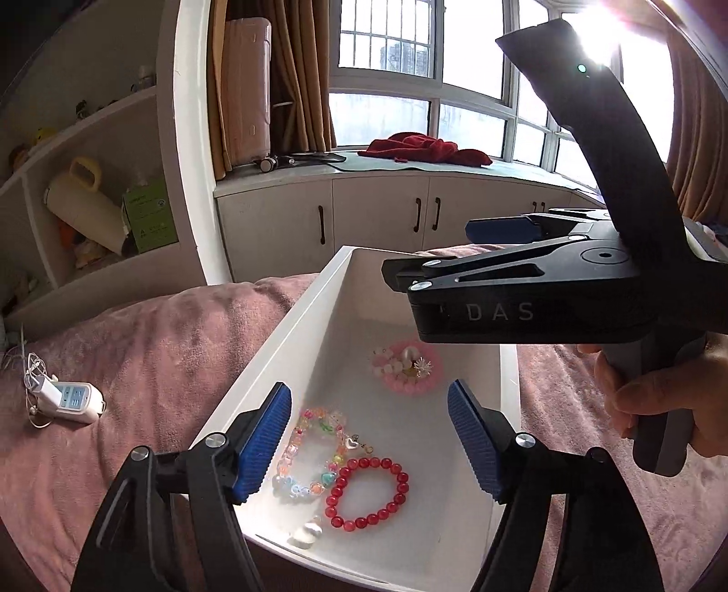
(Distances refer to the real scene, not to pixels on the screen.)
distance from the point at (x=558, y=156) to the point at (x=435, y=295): 2611 millimetres.
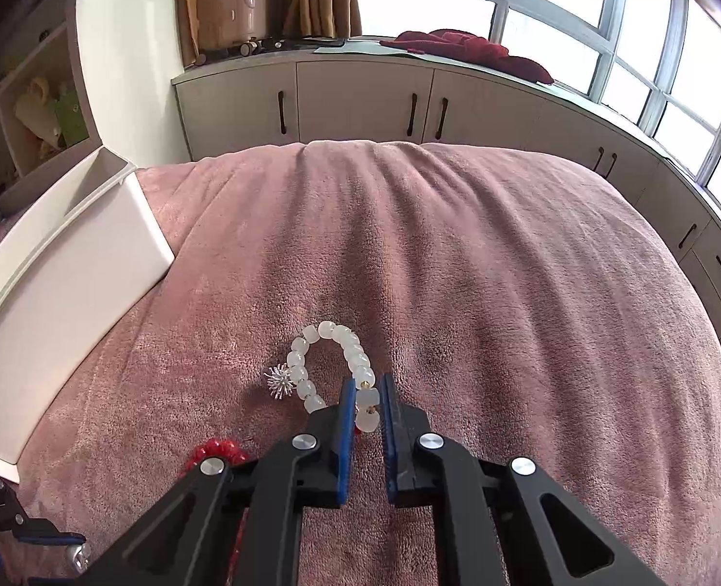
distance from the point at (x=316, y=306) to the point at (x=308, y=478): 127 millimetres.
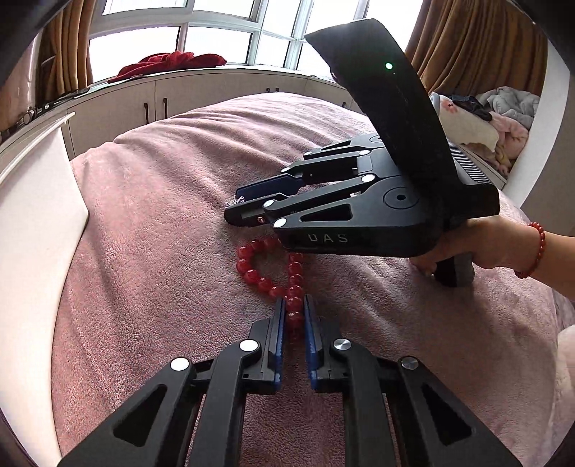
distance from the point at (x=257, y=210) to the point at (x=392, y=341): 113 millimetres.
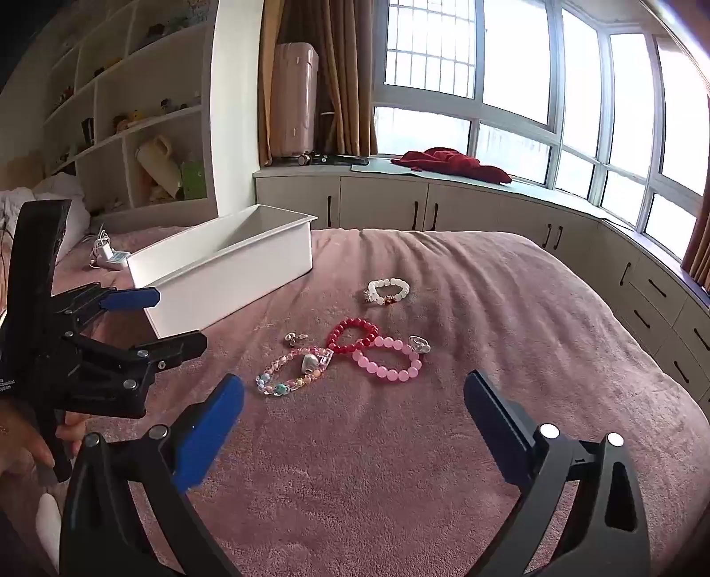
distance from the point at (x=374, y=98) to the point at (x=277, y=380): 1593 millimetres.
